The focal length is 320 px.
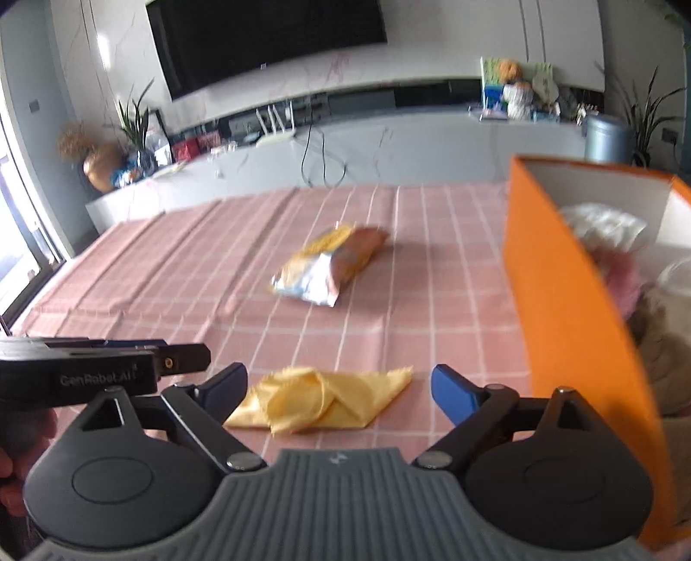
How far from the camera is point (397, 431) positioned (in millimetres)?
190

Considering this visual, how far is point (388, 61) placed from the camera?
1.277 metres

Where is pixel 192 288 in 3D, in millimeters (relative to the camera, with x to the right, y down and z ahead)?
(-179, -3, 363)

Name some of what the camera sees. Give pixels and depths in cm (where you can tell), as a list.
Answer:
- orange box (566, 297)
- folded yellow cloth (319, 403): 19.9 cm

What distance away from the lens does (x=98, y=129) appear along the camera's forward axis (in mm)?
1671

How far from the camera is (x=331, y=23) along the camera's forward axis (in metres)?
1.102

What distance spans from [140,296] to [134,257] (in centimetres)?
15.7

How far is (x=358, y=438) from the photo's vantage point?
7.49 inches

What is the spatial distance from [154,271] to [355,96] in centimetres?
144.4

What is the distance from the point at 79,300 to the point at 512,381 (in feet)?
1.994

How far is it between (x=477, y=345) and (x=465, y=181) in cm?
135.6

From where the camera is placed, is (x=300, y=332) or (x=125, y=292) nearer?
(x=300, y=332)

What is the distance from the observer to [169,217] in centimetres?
59.7

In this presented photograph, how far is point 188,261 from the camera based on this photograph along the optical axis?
0.422 m

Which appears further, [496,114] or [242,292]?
[496,114]

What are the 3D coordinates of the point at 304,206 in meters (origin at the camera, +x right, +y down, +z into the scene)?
(-0.055, -0.127, 0.477)

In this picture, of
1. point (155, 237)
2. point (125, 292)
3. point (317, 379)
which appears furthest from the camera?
point (155, 237)

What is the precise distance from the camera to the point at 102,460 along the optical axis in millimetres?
45
